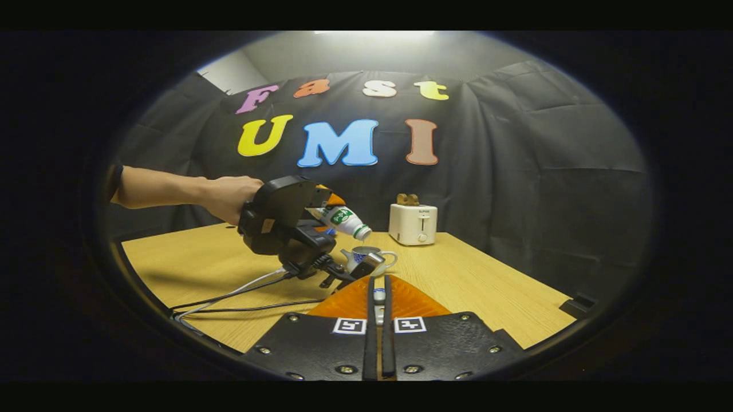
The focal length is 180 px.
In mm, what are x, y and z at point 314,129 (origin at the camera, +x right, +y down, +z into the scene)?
(-256, -498, 696)

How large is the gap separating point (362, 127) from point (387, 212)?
1.550 ft

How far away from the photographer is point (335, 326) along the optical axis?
64 mm

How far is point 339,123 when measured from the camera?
698 millimetres

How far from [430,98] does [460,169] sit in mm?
507

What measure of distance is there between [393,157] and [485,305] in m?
0.72

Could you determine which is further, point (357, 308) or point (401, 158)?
point (401, 158)

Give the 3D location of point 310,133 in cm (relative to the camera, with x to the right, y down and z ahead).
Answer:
(-27.4, -47.4, 69.9)

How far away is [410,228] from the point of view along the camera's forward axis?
0.57 m

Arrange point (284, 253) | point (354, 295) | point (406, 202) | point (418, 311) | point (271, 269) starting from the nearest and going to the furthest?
point (418, 311), point (354, 295), point (284, 253), point (271, 269), point (406, 202)

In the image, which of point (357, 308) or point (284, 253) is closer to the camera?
point (357, 308)

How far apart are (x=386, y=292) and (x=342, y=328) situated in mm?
52

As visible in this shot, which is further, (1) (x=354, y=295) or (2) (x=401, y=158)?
(2) (x=401, y=158)

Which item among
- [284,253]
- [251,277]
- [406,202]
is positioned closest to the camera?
[284,253]

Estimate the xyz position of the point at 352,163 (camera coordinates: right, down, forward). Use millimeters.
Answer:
(-64, -280, 732)

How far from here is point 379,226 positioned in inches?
31.15

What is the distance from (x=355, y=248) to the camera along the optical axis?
38.1 cm

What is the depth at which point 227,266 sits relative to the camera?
298 millimetres

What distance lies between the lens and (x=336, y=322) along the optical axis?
67 mm

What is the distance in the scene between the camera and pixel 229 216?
0.554 ft

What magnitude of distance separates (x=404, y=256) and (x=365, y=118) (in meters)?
0.71

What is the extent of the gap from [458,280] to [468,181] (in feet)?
1.87

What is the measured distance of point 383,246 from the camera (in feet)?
1.87
